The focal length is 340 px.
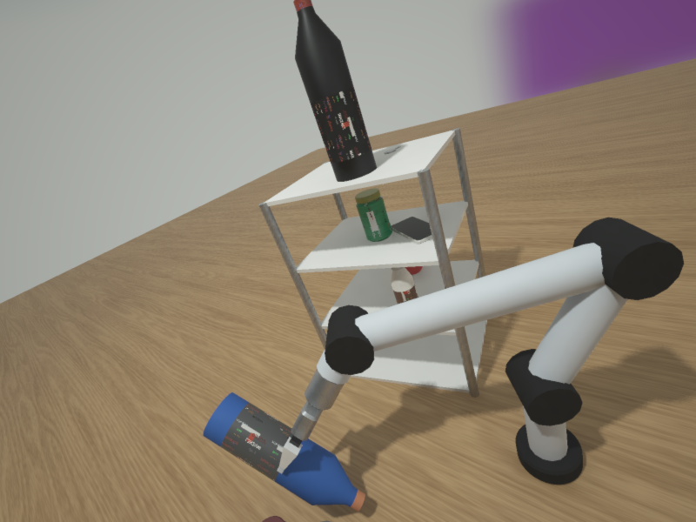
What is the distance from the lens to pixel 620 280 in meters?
0.416

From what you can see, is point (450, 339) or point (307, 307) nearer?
point (307, 307)

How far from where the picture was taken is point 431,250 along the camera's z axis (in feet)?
2.269

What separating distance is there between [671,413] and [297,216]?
2.329m

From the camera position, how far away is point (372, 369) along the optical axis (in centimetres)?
95.1

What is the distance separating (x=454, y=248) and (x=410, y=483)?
0.950m

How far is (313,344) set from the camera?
1.151m

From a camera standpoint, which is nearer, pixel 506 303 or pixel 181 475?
pixel 506 303

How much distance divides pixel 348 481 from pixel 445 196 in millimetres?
1673

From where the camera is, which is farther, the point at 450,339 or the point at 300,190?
the point at 450,339

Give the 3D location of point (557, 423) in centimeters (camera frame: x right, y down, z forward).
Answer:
(32.2, 25.0, 52.8)

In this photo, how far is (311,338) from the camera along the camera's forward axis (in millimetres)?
1184

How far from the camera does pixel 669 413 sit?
62.6cm

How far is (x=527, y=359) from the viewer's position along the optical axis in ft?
1.826

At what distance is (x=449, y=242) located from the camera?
69.9 cm

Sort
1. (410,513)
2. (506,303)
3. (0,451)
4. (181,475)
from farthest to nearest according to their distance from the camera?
1. (0,451)
2. (181,475)
3. (410,513)
4. (506,303)

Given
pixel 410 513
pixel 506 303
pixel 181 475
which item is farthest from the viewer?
pixel 181 475

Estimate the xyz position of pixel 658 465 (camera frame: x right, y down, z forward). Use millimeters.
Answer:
(512, 337, 565)

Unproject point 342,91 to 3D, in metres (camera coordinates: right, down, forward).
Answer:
(-0.010, -0.303, 0.613)

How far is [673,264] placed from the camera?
0.404 meters

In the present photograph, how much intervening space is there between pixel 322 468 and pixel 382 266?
388mm

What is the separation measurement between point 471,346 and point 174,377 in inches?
40.92

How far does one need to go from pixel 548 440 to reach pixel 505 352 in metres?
0.314
